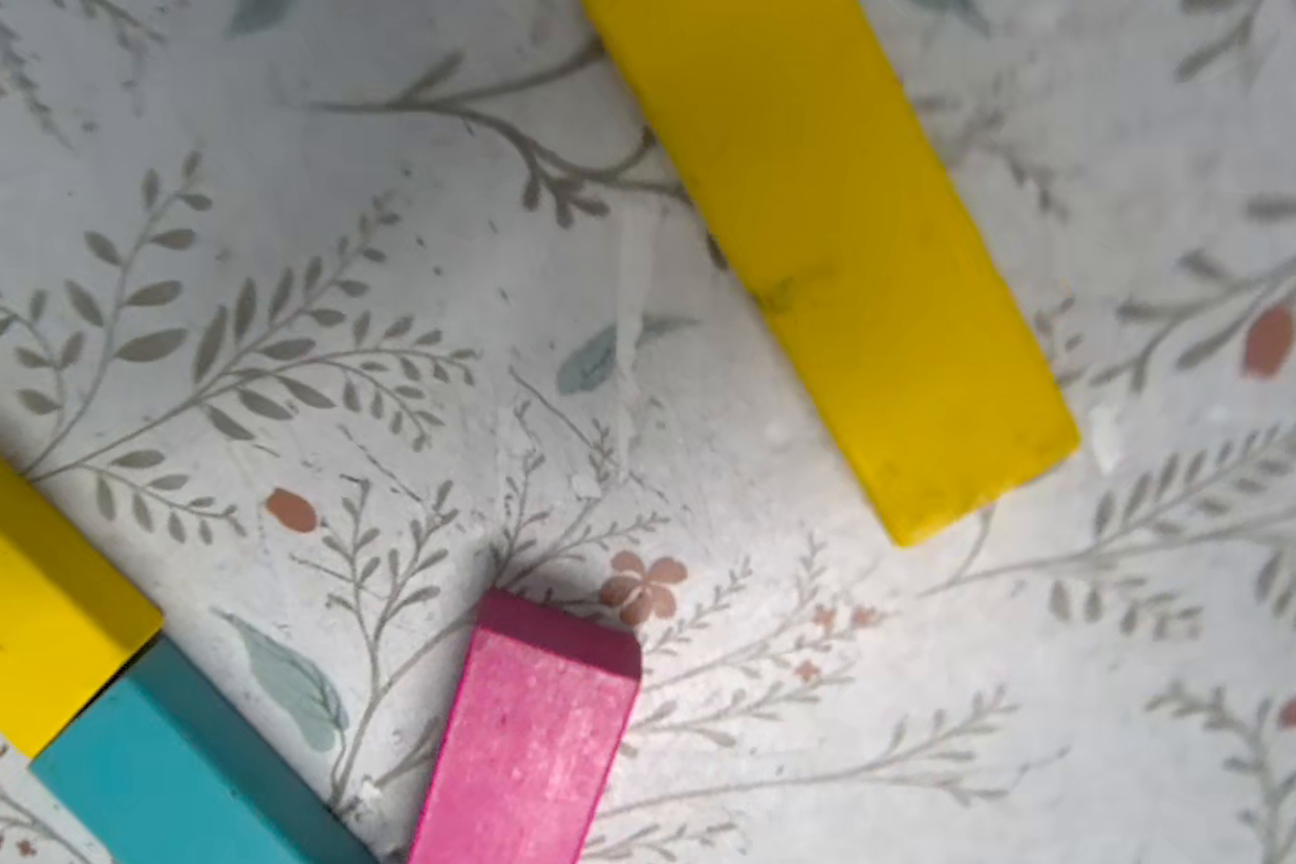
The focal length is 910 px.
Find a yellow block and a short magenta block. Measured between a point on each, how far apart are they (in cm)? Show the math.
Yellow block: pixel (722, 0), depth ≈ 11.7 cm
Short magenta block: pixel (542, 708), depth ≈ 14.8 cm
Difference in the image plane ≈ 9.6 cm
Depth difference = 14.8 - 11.7 = 3.1 cm
Total distance = √(difference in the image plane² + depth difference²) = √(9.6² + 3.1²) = 10.1 cm
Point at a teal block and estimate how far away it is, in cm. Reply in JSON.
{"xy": [165, 770], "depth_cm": 15.7}
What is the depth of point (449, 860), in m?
0.157
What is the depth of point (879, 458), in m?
0.132
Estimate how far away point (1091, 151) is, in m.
0.132
